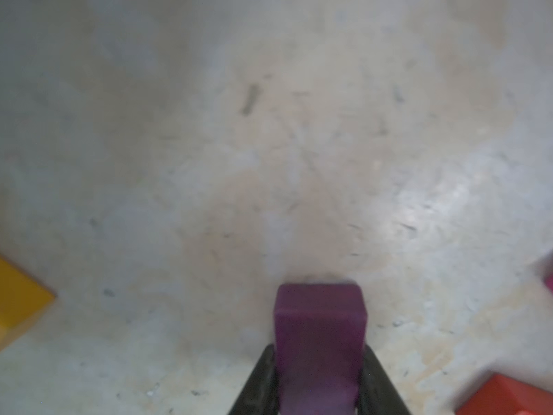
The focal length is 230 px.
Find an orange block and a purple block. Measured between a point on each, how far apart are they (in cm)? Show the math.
Orange block: pixel (504, 396), depth ≈ 8.9 cm
Purple block: pixel (319, 313), depth ≈ 6.8 cm
Difference across the image ≈ 8.2 cm
Depth difference = 8.9 - 6.8 = 2.1 cm
Straight-line distance = sqrt(difference across the image^2 + depth difference^2) = sqrt(8.2^2 + 2.1^2) = 8.5 cm
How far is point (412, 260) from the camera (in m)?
0.075
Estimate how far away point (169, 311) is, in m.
0.083
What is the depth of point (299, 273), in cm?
7.7
